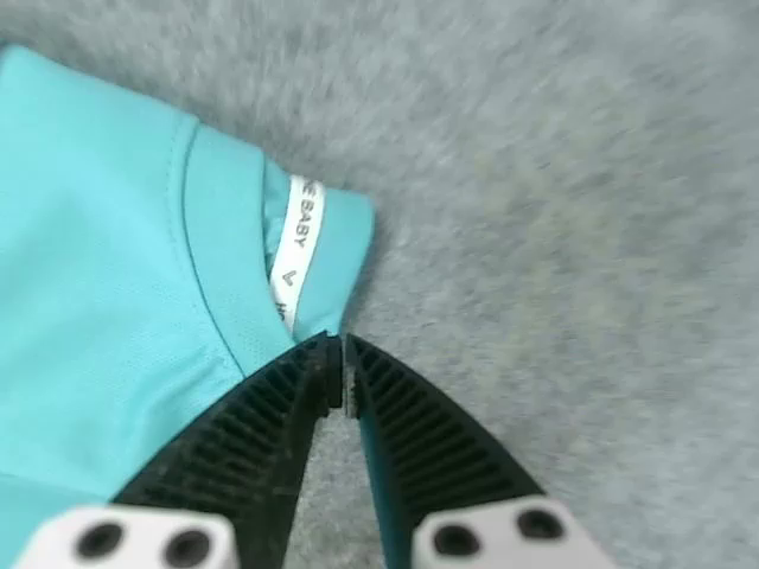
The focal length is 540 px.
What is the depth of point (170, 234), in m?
0.152
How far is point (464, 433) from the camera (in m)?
0.098
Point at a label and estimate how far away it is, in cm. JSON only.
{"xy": [294, 254], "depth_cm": 15.8}
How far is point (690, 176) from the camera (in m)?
0.187
